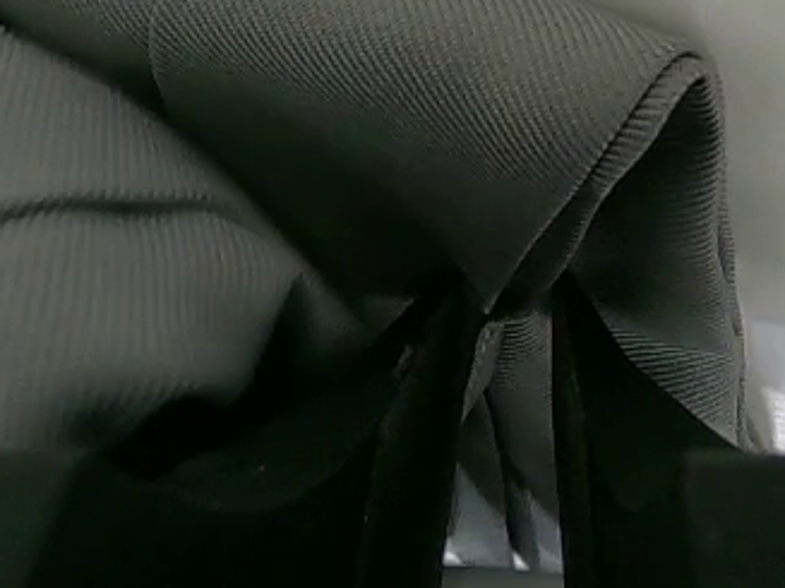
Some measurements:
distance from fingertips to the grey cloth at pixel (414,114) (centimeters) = 4.8
